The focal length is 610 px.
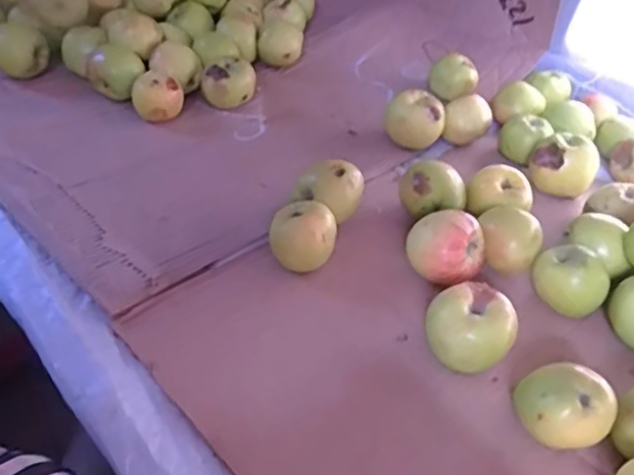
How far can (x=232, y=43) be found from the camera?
0.819 meters

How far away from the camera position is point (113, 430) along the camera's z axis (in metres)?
0.417

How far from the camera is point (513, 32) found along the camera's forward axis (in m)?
0.909

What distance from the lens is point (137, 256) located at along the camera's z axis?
20.79 inches

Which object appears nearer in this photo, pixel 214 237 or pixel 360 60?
pixel 214 237

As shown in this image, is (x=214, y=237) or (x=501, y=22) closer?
(x=214, y=237)

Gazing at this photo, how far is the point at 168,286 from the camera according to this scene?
520 millimetres

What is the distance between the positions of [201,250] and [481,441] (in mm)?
283

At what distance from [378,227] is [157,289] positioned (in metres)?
0.230

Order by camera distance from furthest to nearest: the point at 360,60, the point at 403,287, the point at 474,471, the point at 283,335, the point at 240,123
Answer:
the point at 360,60
the point at 240,123
the point at 403,287
the point at 283,335
the point at 474,471

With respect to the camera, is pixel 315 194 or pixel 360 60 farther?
pixel 360 60

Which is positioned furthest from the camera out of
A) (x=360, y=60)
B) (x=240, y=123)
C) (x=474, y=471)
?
(x=360, y=60)

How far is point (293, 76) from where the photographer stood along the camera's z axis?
0.860 metres

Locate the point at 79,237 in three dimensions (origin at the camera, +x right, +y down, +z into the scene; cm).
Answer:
(-21.3, 0.0, 54.3)

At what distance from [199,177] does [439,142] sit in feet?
0.983

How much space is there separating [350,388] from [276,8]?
0.629 m

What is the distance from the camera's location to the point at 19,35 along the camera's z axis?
759mm

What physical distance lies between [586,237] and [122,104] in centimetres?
54.3

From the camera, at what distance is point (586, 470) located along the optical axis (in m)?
0.439

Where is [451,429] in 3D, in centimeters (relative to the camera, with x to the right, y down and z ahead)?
(10.1, 14.4, 46.0)

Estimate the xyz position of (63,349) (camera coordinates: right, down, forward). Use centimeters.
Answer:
(-19.4, 8.6, 46.3)

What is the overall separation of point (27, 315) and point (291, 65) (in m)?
0.522

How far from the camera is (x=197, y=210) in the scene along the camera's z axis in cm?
59.9
